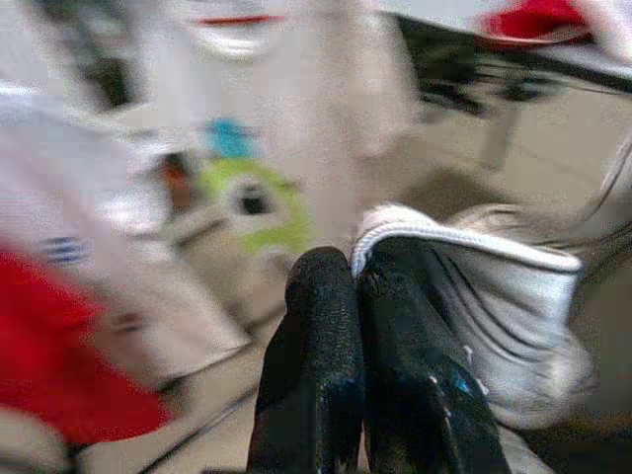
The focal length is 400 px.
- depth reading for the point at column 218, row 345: 812 millimeters.
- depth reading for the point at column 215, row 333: 805 millimeters.
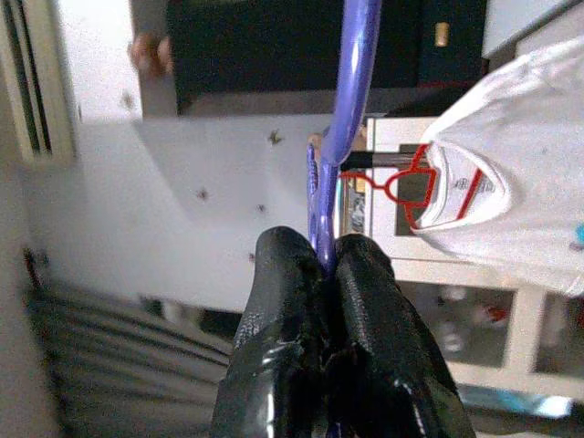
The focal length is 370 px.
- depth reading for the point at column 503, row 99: 388 millimeters.
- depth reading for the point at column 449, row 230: 557 millimeters.
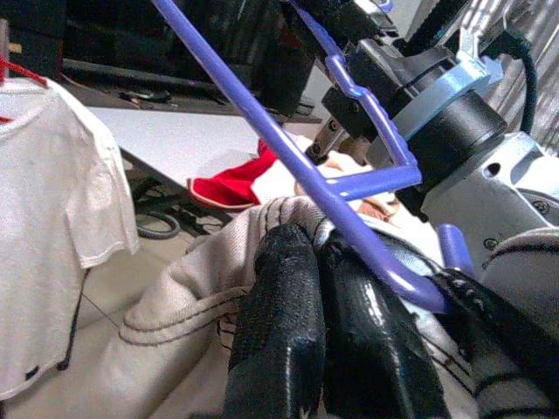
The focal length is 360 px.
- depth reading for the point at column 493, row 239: 136 millimeters.
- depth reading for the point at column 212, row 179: 558 millimeters.
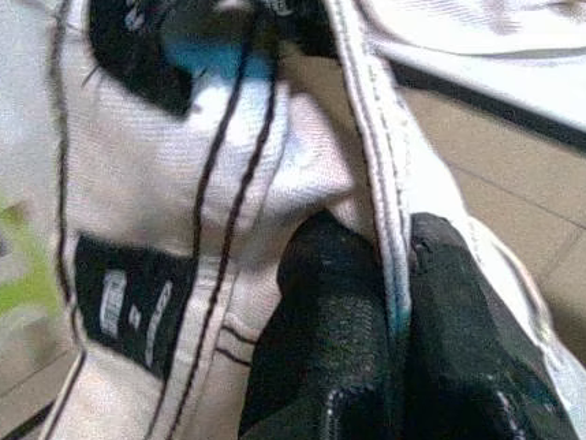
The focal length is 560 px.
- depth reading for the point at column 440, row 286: 68 millimeters.
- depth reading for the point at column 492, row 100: 346 millimeters.
